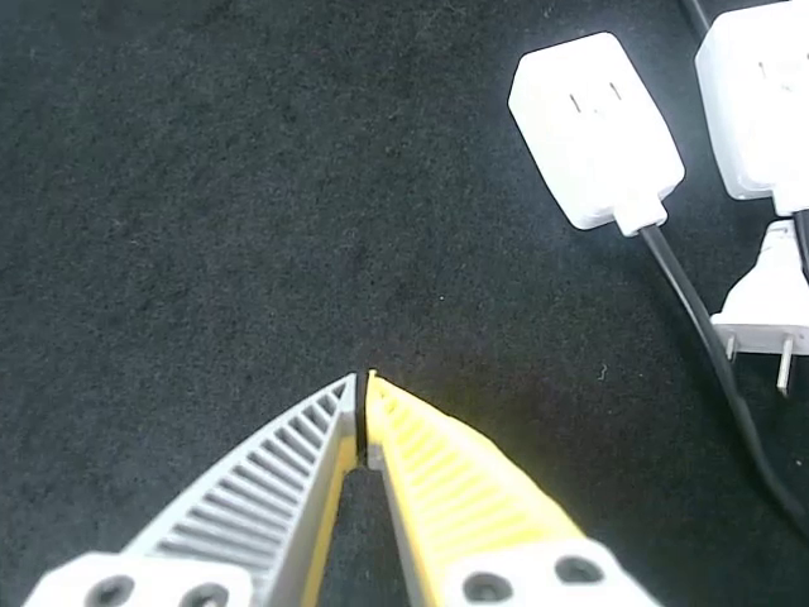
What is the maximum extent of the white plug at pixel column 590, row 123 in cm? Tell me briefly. around 5.5 centimeters
